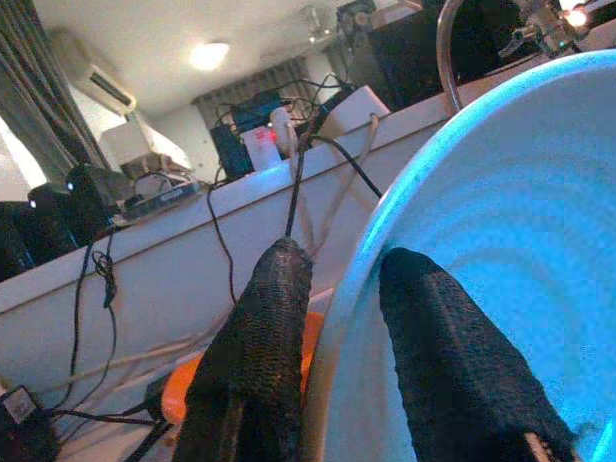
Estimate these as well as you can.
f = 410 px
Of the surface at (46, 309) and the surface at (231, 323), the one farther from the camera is the surface at (46, 309).
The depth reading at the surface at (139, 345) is 0.575 m.
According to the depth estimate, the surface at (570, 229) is 0.131 m from the camera.
